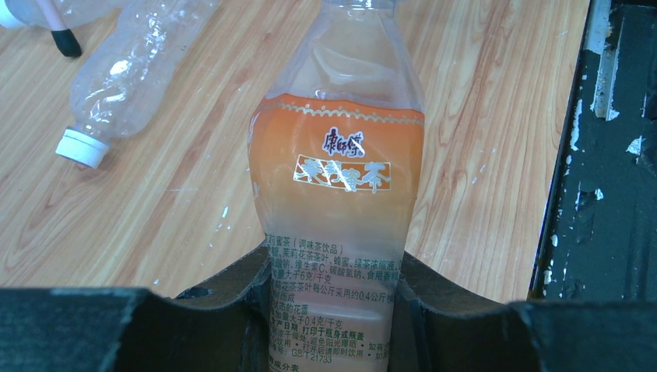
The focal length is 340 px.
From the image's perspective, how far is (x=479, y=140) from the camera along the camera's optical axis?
0.783 ft

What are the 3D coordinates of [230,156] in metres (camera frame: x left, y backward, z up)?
(0.080, -0.276, 0.024)

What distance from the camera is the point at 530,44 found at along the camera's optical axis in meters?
0.261

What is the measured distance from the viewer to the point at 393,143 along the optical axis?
81 millimetres

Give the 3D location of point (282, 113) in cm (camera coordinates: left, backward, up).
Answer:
(1.1, -8.5, 1.8)

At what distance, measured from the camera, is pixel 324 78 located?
89 mm

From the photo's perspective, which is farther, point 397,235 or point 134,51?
point 134,51

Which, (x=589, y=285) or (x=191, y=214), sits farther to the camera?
(x=191, y=214)

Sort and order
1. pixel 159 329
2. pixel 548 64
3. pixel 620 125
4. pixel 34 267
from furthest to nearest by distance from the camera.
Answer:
pixel 34 267 > pixel 548 64 > pixel 620 125 > pixel 159 329

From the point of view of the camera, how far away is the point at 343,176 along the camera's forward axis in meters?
0.080

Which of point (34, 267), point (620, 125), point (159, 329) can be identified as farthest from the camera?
point (34, 267)

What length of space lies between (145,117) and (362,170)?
27.7 cm

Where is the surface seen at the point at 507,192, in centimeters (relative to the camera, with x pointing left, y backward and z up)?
(-11.9, -22.0, -0.4)

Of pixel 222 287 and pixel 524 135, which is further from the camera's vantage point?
pixel 524 135

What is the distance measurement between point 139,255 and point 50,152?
0.157m

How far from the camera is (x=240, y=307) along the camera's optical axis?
63 millimetres

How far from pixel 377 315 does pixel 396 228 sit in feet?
0.072

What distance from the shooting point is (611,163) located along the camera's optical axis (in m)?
0.215

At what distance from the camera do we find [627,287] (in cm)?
18.6

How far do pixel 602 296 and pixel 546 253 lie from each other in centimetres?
3.5

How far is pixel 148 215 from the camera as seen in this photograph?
27.1 cm

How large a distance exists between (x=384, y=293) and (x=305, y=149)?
4.0 centimetres

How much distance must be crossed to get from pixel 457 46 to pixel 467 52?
1.0 centimetres
